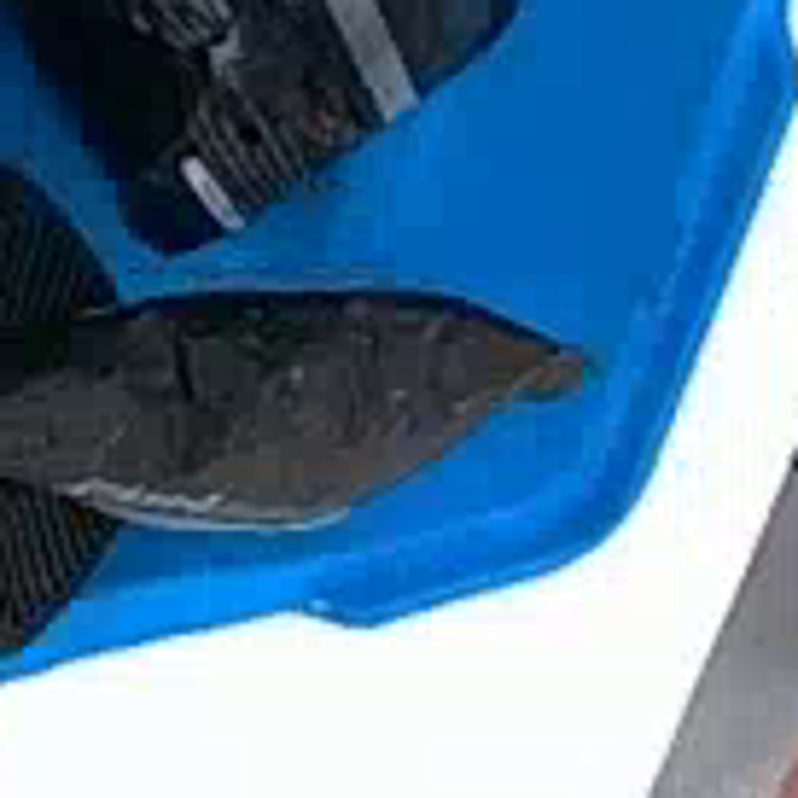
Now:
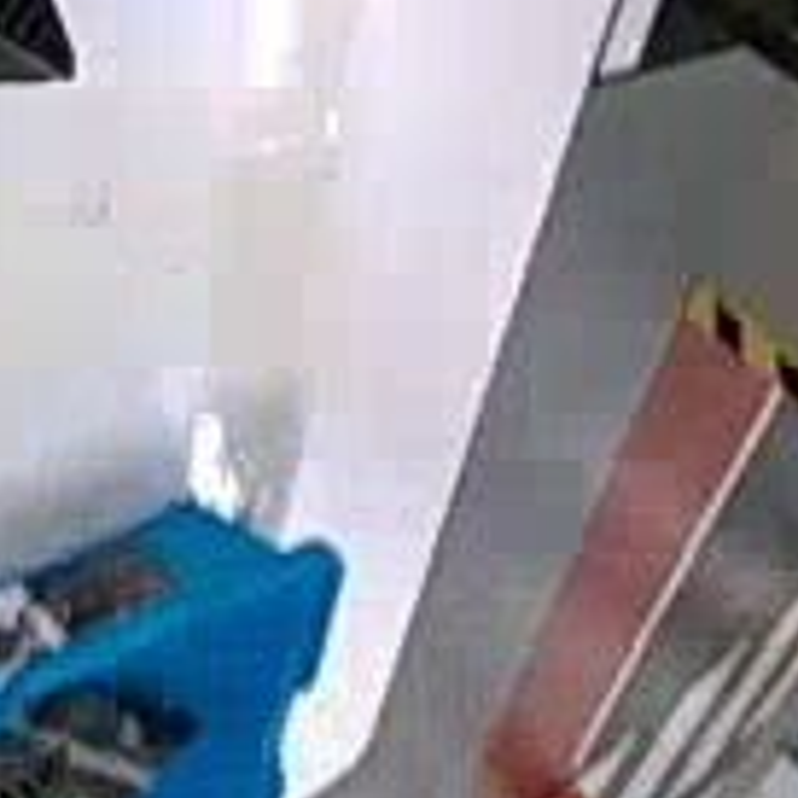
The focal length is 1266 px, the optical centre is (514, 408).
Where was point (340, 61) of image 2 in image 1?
[403, 677]
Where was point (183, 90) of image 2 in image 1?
[201, 735]
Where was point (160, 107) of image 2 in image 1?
[169, 757]
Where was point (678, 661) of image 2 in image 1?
out of view
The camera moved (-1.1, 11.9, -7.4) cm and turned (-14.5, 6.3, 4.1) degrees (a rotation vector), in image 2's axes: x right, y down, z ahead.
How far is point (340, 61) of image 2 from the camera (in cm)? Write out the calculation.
In image 1: (403, 677)
Lens distortion: small
With the camera's turn undone = (403, 677) rotated by (14.5, -6.3, -4.1) degrees = (272, 366)
Shift in y = 366 − 61 = 305 px
Pixels from centre = 366 − 408 = -42 px
Depth = (focal length × move down − pixels from centre × move ahead) ÷ shift = (1266 × 11.9 − (-42) × (-7.4)) ÷ 305 = (15065.4 − 310.8) ÷ 305 = 14754.6 ÷ 305 = 48.4 cm
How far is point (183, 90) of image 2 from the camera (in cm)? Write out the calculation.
In image 1: (201, 735)
Lens distortion: small
With the camera's turn undone = (201, 735) rotated by (14.5, -6.3, -4.1) degrees = (75, 439)
Shift in y = 439 − 90 = 349 px
Pixels from centre = 439 − 408 = 31 px
Depth = (focal length × move down − pixels from centre × move ahead) ÷ shift = (1266 × 11.9 − 31 × (-7.4)) ÷ 349 = (15065.4 − (-229.4)) ÷ 349 = 15294.8 ÷ 349 = 43.8 cm
